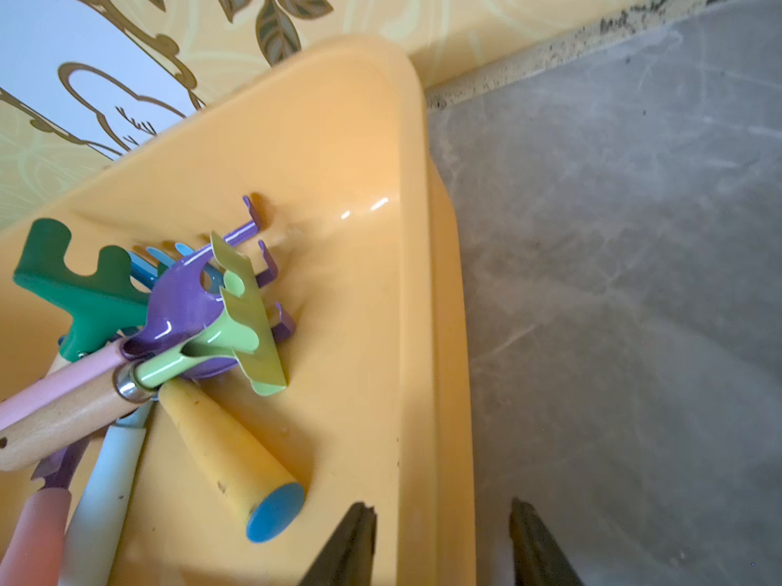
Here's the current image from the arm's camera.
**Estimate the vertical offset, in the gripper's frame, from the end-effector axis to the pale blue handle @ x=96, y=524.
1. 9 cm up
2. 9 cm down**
2.

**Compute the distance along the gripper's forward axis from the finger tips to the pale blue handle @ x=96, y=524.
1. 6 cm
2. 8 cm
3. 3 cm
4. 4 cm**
1.

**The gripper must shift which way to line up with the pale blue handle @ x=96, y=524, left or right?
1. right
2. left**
2.

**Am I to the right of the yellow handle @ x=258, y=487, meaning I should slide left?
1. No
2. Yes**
2.

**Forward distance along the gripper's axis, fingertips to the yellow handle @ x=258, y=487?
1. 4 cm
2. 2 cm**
1.

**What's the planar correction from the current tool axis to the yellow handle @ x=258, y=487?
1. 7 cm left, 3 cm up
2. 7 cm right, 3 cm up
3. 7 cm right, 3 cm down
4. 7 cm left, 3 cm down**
4.

